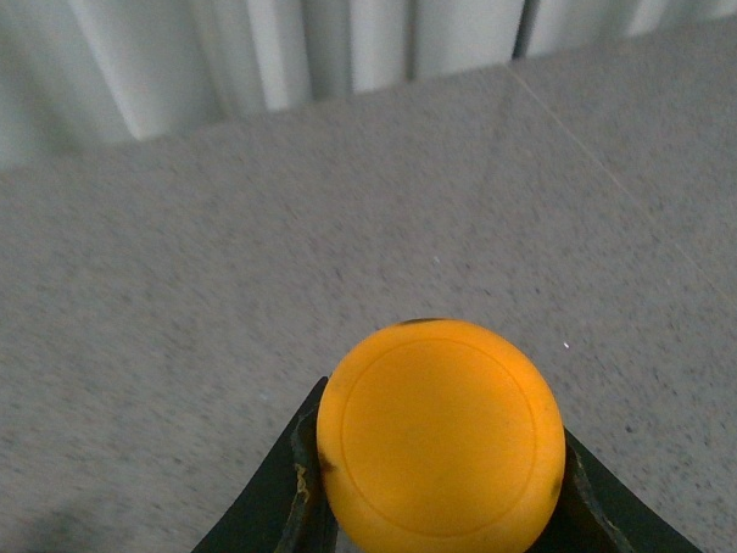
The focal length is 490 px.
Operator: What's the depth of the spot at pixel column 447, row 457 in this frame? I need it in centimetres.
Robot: 7.0 centimetres, roughly.
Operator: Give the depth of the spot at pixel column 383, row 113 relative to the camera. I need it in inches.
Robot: Approximately 16.6 inches.
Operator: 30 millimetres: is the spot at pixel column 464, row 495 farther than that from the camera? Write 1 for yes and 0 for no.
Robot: 1
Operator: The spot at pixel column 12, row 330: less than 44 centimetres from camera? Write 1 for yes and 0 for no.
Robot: 1
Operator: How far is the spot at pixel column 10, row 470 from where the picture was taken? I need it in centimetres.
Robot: The depth is 23.1 centimetres.
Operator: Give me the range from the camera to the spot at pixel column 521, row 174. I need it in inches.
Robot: Roughly 14.7 inches from the viewpoint.
